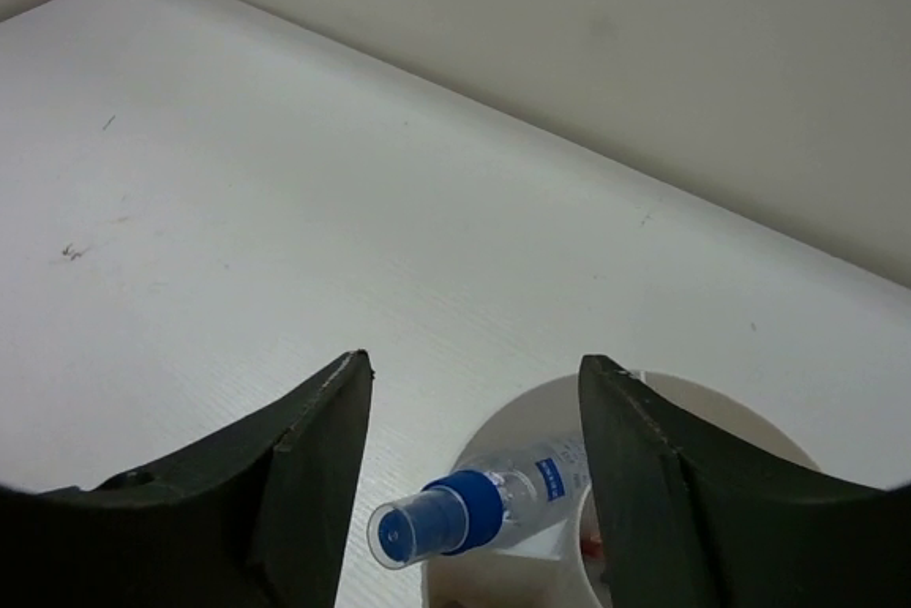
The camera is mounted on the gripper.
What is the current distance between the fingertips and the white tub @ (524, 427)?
8.6 cm

